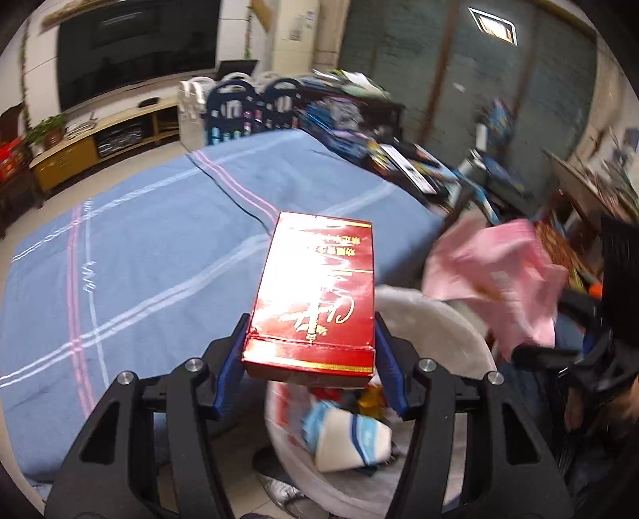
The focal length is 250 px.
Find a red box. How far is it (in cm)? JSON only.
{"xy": [311, 330], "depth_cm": 10.1}
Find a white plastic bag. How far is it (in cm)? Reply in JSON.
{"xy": [440, 334], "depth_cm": 30.2}
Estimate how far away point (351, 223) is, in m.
0.141
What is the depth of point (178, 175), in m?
0.476
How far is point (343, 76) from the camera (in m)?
1.185
